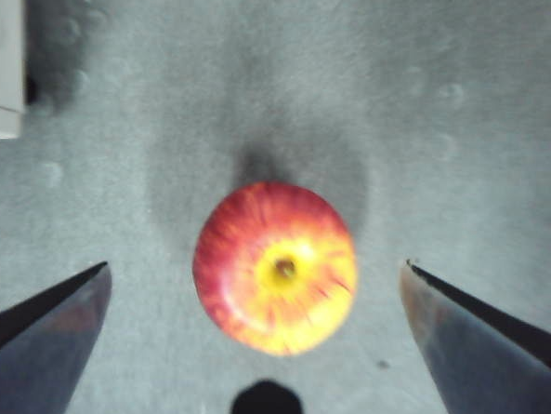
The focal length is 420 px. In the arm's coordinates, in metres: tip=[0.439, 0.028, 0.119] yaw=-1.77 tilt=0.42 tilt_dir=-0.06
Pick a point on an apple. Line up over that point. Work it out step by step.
Apple: pixel (277, 266)
Going straight down, the gripper lands at: (265, 259)
Gap right in the picture ≈ 0.006 m
Gap up in the picture ≈ -0.003 m
Picture right, in the arm's axes = (cos(yaw), sin(yaw)) = (cos(-1.77), sin(-1.77)) = (-0.198, -0.980)
Picture up, in the arm's axes = (-sin(yaw), cos(yaw)) = (0.980, -0.198)
Move = gap right · picture right + gap up · picture up = 0.006 · (-0.198, -0.980) + (-0.003) · (0.980, -0.198) = (-0.004, -0.005) m
Goal = tip + move = (0.439, 0.028) + (-0.004, -0.005) = (0.435, 0.023) m
Distance to move = √((-0.004)² + (-0.005)²) = 0.006 m
Lined up to begin with (within 0.02 m)? 0.006 < 0.02, so yes
